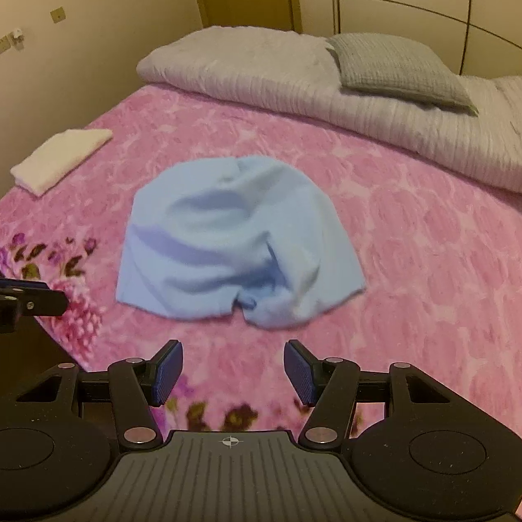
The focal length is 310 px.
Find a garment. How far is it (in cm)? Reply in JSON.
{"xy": [220, 233], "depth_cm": 50.9}
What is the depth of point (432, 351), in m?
0.41
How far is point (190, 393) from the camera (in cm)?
44.9
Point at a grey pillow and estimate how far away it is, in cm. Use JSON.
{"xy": [395, 66], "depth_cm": 60.5}
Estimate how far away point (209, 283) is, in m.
0.51
